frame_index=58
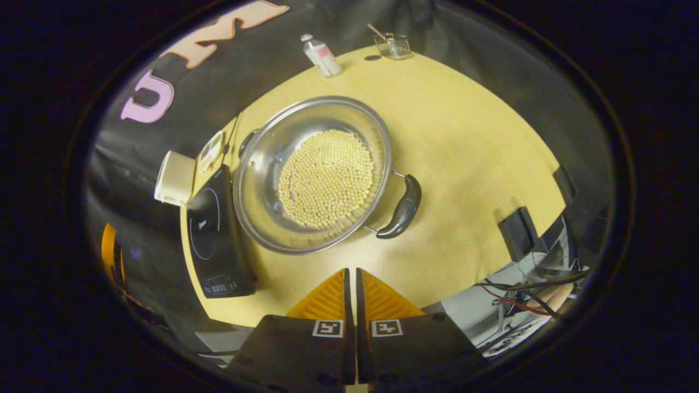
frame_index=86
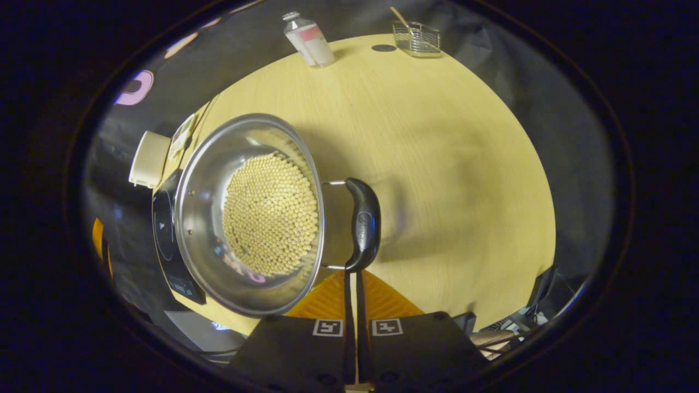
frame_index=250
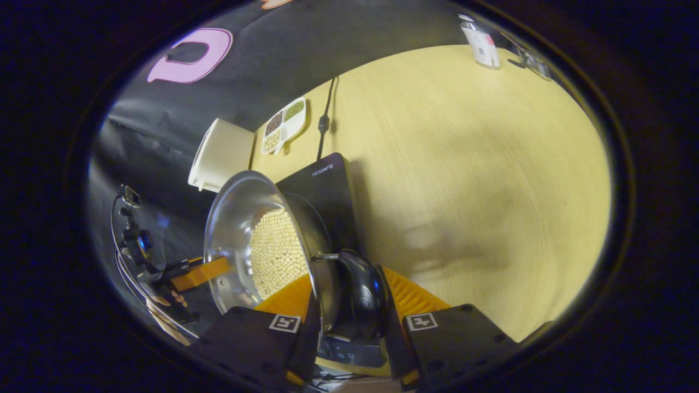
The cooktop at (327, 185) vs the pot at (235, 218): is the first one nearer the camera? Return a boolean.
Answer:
True
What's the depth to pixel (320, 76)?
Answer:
From where the picture was taken, pixel (320, 76) is about 14.5 inches away.
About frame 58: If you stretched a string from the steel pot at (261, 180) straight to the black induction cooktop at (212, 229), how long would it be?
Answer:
The straight-line distance between the steel pot at (261, 180) and the black induction cooktop at (212, 229) is 7.6 inches.
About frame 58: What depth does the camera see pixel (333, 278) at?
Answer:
From where the picture was taken, pixel (333, 278) is about 4.8 inches away.
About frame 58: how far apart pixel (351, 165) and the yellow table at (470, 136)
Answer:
Measured in 3D, the distance from pixel (351, 165) to the yellow table at (470, 136) is 8.6 inches.
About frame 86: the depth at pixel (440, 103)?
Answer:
By my estimate, pixel (440, 103) is 7.8 inches from the camera.
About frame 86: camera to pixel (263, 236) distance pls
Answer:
The estimated depth of pixel (263, 236) from the camera is 8.8 inches.
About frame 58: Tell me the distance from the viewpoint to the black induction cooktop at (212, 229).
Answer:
The camera depth at the black induction cooktop at (212, 229) is 12.2 inches.
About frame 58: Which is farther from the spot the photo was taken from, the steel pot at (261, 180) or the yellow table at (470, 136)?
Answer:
Between the steel pot at (261, 180) and the yellow table at (470, 136), the more distant from the lens is the steel pot.
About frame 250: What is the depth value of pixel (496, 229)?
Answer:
From where the picture was taken, pixel (496, 229) is about 5.0 inches away.
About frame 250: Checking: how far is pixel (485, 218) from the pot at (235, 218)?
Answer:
Straight-line distance, pixel (485, 218) to the pot at (235, 218): 12.6 inches.
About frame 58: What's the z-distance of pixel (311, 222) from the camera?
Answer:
Pixel (311, 222) is at a depth of 11.2 inches.
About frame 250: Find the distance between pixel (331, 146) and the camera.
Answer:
The camera's distance to pixel (331, 146) comes out to 10.5 inches.
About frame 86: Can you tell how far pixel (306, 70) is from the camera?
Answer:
The camera's distance to pixel (306, 70) comes out to 10.3 inches.
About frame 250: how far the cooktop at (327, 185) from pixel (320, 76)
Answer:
The segment joining the cooktop at (327, 185) and pixel (320, 76) has a length of 16.5 inches.
